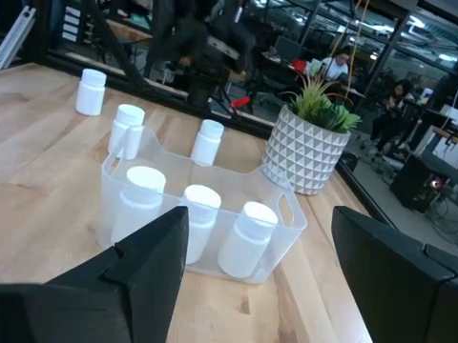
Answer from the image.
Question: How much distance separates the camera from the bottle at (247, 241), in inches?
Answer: 11.4 inches

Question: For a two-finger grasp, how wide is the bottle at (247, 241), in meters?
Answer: 0.040 meters

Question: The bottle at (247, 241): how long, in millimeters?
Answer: 77 millimeters

